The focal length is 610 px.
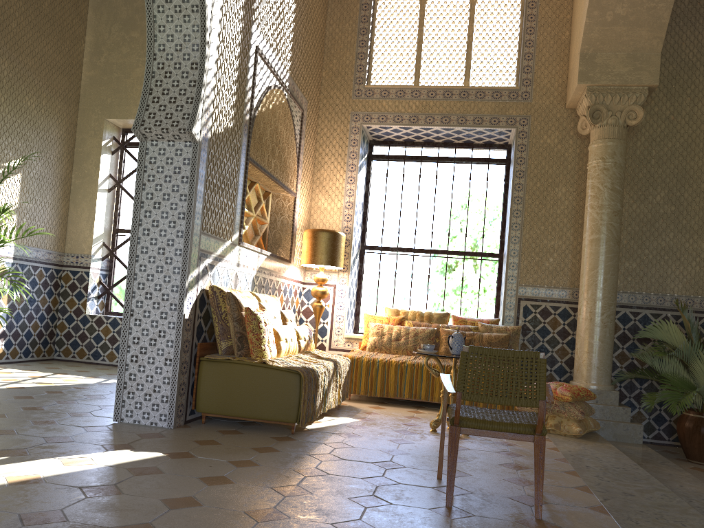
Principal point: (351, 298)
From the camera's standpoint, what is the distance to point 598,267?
9694 mm

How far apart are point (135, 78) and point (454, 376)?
904cm

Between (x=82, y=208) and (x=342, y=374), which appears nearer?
(x=342, y=374)

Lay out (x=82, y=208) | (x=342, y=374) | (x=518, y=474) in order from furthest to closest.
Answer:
1. (x=82, y=208)
2. (x=342, y=374)
3. (x=518, y=474)

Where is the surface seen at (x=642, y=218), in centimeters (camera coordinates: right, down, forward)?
(500, -137, 1048)

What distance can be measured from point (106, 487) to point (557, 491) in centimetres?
362

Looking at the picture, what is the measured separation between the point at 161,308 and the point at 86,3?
30.2 ft

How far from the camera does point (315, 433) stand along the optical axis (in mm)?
6920

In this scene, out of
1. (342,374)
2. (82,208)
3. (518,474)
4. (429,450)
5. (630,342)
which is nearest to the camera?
(518,474)

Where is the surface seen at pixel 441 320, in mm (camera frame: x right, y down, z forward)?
(1586, 389, 10760)

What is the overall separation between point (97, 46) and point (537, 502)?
40.4 ft

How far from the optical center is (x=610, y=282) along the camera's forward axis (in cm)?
966

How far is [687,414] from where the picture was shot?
29.5 ft

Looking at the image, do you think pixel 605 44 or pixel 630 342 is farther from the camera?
pixel 630 342

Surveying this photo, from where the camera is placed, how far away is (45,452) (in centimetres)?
514

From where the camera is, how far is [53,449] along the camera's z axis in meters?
5.24

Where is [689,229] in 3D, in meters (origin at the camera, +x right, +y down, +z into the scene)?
(5.73, -1.17, 10.34)

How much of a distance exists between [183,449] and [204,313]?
6.41 feet

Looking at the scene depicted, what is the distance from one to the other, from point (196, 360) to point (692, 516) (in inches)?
201

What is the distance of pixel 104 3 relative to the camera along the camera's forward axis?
1250cm

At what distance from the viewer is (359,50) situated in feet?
37.7

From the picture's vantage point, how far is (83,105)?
1248 cm

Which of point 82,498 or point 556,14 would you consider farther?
point 556,14
